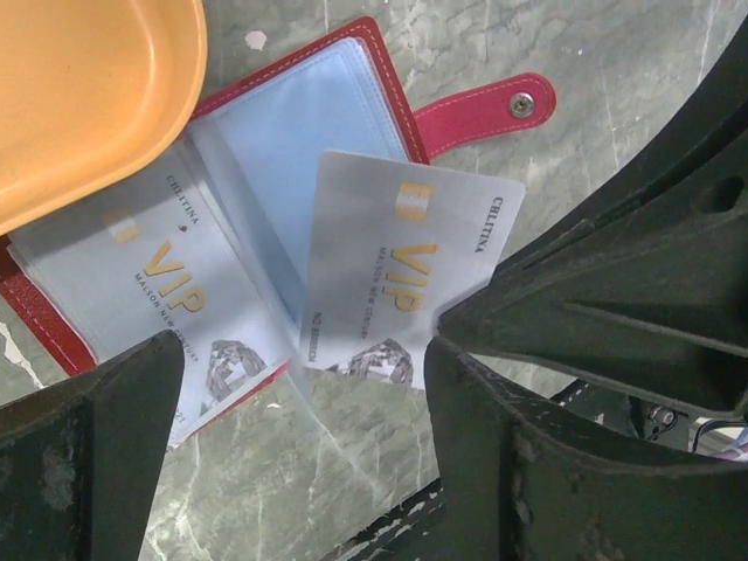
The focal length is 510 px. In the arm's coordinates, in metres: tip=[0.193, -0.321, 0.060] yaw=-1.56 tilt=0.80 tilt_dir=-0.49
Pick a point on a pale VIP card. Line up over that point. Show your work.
Pale VIP card: pixel (411, 219)
Where the gripper would land: (252, 307)
Gap right in the image ~ 0.025 m
Gap up in the image ~ 0.038 m
Image right, in the arm's axes = (cos(yaw), sin(yaw)) = (cos(-1.56), sin(-1.56)) = (0.011, -1.000)
Image up, in the arm's axes = (-sin(yaw), cos(yaw)) = (1.000, 0.011)
Move = gap right * image right + gap up * image up = 0.025 * (0.011, -1.000) + 0.038 * (1.000, 0.011) = (0.038, -0.025) m
Target = tip + move = (0.193, -0.321) + (0.038, -0.025) = (0.231, -0.346) m
Distance to move = sqrt(0.038**2 + (-0.025)**2) = 0.045 m
Lined up before the move (within 0.02 m)? 0.045 >= 0.02, so no
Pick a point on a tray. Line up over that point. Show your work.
Tray: pixel (8, 102)
Where the gripper would land: (252, 307)
Gap right in the image ~ -0.073 m
Gap up in the image ~ 0.070 m
Image right, in the arm's axes = (cos(yaw), sin(yaw)) = (cos(-1.56), sin(-1.56)) = (0.011, -1.000)
Image up, in the arm's axes = (-sin(yaw), cos(yaw)) = (1.000, 0.011)
Move = gap right * image right + gap up * image up = -0.073 * (0.011, -1.000) + 0.070 * (1.000, 0.011) = (0.069, 0.074) m
Target = tip + move = (0.193, -0.321) + (0.069, 0.074) = (0.262, -0.247) m
Distance to move = sqrt(0.069**2 + 0.074**2) = 0.101 m
Lined up before the move (within 0.02 m)? 0.101 >= 0.02, so no
